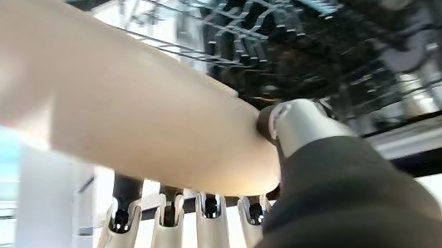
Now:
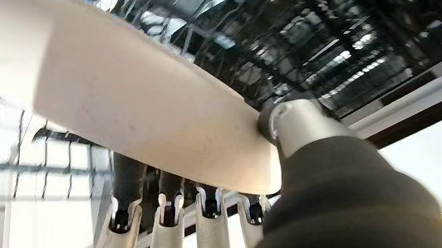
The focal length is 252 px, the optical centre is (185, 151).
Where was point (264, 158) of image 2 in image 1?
moved
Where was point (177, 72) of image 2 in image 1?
moved
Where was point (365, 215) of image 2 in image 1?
on the gripper
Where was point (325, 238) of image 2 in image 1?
on the gripper
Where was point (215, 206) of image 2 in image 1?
on the gripper
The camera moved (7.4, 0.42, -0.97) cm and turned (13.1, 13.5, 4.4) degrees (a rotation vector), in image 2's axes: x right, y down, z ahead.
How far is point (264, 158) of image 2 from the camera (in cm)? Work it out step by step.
Match in image 1: it moved, so can't triangulate
Depth ≈ 9.9 cm
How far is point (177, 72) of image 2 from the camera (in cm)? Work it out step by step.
Match in image 1: it moved, so can't triangulate
Depth ≈ 8.1 cm
